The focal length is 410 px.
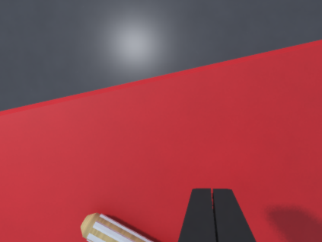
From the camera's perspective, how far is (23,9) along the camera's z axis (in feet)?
3.61

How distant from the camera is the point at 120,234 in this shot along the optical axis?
0.581 feet

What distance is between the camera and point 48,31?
1.10 m

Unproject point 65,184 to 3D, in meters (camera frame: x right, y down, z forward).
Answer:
(-0.043, 0.029, 0.189)

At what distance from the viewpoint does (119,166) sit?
18.5cm

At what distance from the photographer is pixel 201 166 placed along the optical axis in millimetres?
180

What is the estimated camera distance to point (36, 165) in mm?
190

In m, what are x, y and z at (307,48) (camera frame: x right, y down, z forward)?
(0.061, -0.030, 0.169)

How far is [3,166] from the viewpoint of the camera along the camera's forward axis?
0.19 meters

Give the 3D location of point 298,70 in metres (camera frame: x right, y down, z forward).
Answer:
(0.058, -0.021, 0.171)

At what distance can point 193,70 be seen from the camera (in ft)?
0.58

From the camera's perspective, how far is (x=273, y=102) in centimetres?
17.3
